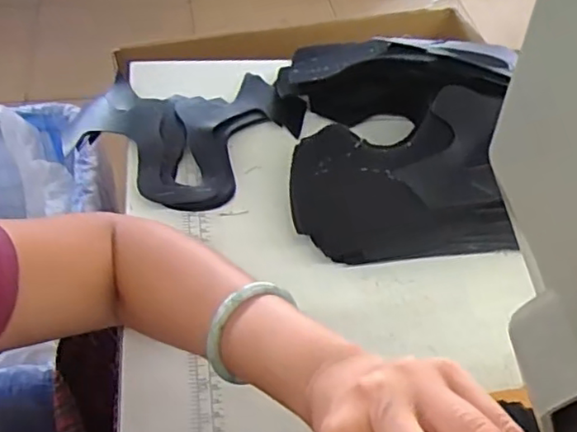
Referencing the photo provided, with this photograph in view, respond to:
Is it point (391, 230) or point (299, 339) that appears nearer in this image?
point (299, 339)

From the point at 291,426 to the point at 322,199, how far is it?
19.7 cm

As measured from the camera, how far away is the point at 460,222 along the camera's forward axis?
1.650ft

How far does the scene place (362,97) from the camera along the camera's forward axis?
627 millimetres

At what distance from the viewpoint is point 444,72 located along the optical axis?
57.1cm

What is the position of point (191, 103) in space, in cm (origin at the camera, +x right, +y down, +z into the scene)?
(-9.9, -11.6, 62.2)

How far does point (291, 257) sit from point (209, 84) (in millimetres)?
282

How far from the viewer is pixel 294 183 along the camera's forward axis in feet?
1.74

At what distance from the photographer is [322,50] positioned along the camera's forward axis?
66.9cm

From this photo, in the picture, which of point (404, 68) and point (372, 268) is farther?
point (404, 68)

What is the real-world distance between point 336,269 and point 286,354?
0.21m

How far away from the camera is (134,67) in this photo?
0.69 meters

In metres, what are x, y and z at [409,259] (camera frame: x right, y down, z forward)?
(0.105, 0.038, 0.527)

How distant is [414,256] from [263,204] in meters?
0.14

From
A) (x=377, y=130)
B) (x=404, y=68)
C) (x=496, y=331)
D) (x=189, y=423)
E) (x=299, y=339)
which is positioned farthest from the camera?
(x=377, y=130)

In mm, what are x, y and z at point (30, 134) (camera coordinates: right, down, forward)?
(-371, -117, 875)

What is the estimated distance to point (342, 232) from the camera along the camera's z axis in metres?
0.52

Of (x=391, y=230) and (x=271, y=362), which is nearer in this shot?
(x=271, y=362)

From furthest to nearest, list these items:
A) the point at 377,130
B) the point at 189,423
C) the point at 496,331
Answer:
the point at 377,130 > the point at 496,331 > the point at 189,423

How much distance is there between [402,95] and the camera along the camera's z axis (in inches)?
24.36

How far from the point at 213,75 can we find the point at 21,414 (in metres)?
0.43

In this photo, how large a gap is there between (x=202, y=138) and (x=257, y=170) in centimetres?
6.4

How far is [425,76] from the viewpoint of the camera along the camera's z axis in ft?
1.92
